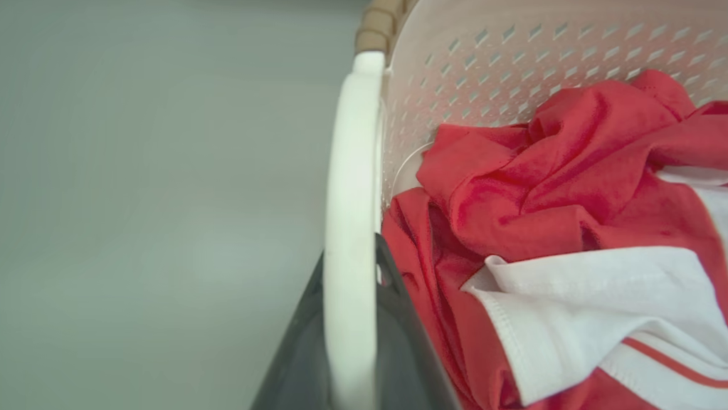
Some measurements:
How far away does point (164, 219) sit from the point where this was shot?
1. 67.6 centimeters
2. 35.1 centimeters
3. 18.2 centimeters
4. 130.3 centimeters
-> 2
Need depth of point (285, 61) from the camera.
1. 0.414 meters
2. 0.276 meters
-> 1
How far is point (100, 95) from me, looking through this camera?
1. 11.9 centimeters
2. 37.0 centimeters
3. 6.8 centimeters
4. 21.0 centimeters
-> 2
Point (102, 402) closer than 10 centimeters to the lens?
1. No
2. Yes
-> 1
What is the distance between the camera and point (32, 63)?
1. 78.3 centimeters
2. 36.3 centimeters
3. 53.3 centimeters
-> 2
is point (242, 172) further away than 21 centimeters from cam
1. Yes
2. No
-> 1
